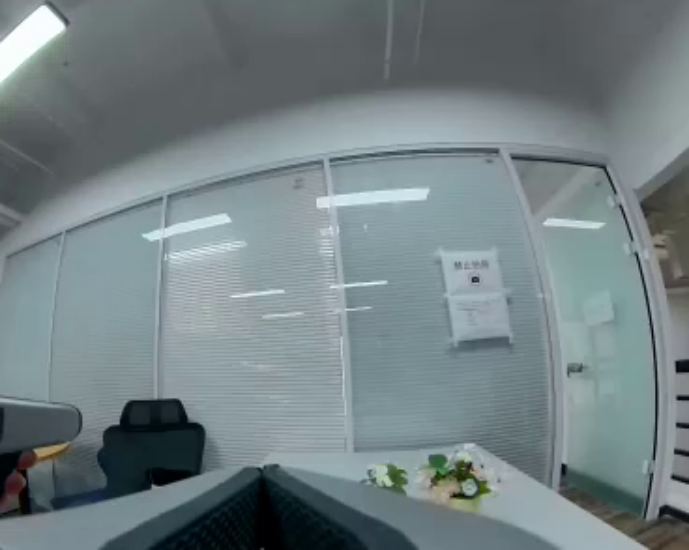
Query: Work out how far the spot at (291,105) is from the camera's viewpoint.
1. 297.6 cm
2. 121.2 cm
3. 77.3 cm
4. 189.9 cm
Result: 4
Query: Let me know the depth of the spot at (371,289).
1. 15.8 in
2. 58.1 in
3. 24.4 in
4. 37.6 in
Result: 2
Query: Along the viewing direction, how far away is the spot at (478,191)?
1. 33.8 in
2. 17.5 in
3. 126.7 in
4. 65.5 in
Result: 4
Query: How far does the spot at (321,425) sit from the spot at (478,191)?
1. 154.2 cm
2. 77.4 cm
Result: 1
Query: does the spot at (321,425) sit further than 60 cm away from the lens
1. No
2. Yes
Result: 2
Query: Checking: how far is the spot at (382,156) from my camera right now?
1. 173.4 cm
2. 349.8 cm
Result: 1
